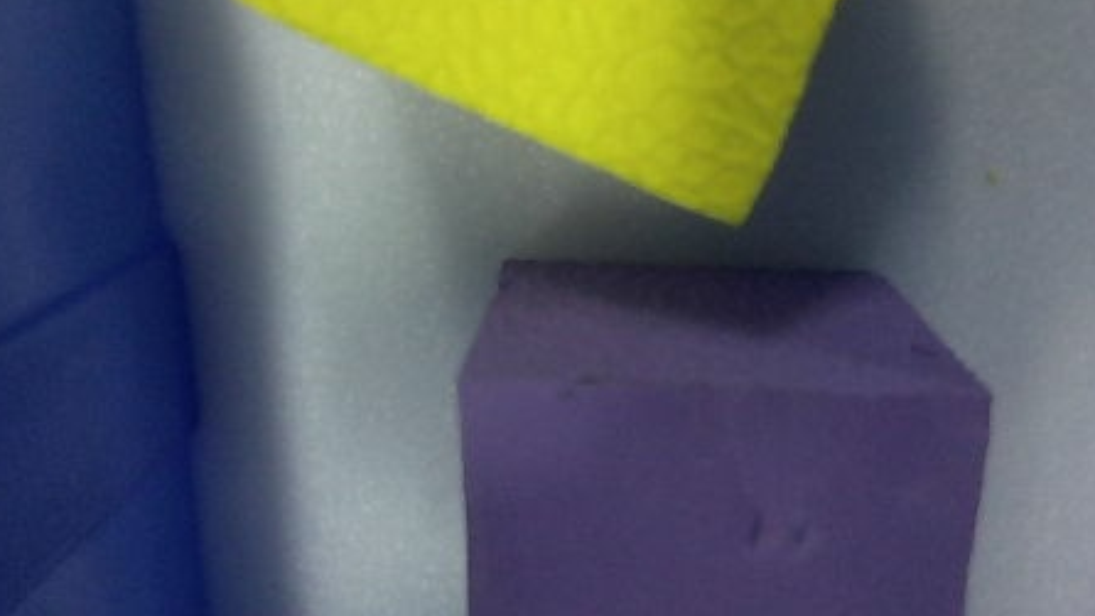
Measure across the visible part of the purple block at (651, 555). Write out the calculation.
Actual size ≈ 5.6 cm
Edges: (470, 548), (966, 568)
Size in pixels = √((966 − 470)² + (568 − 548)²) = 496 px
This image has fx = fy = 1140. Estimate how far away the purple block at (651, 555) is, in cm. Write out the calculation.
Distance from the camera = focal length × actual size / size in pixels = 1140 × 5.6 / 496 = 12.9 cm
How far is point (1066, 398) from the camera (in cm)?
18.4
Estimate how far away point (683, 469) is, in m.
0.126
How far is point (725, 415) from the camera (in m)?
0.124
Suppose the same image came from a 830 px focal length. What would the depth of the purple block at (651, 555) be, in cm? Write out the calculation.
Distance from the camera = focal length × actual size / size in pixels = 830 × 5.6 / 496 = 9.4 cm
